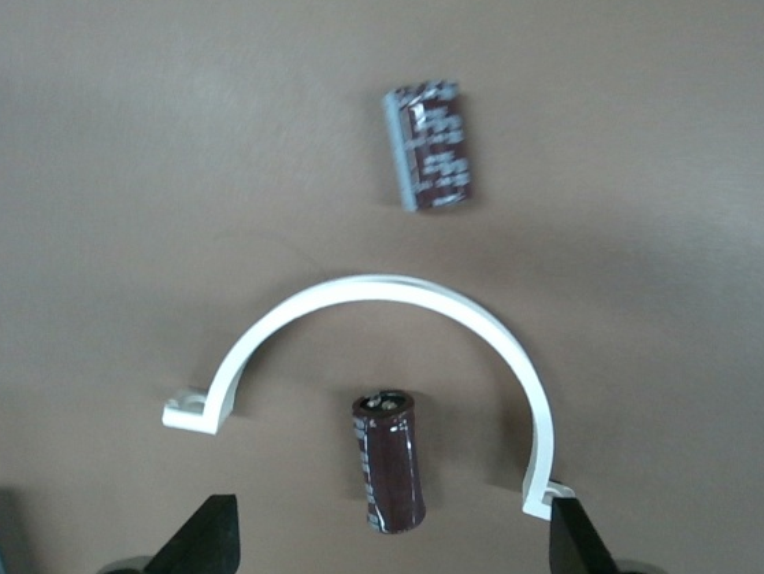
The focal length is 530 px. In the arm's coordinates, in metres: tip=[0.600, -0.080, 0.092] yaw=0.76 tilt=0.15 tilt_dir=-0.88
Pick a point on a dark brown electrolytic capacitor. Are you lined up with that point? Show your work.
Dark brown electrolytic capacitor: at (390, 460)
Going straight down, the gripper lands at: (406, 423)
Error right in the picture ≈ -0.007 m
Error up in the picture ≈ -0.016 m
Picture right, in the arm's axes = (cos(yaw), sin(yaw)) = (cos(0.76), sin(0.76)) = (0.725, 0.689)
Picture up, in the arm's axes = (-sin(yaw), cos(yaw)) = (-0.689, 0.725)
Move = error right * picture right + error up * picture up = -0.007 * (0.725, 0.689) + (-0.016) * (-0.689, 0.725) = (0.006, -0.016) m
New position = tip + move = (0.600, -0.080) + (0.006, -0.016) = (0.606, -0.096) m
Distance to move = sqrt(0.006^2 + (-0.016)^2) = 0.017 m
Lined up (within 0.02 m)? 0.017 < 0.02, so yes
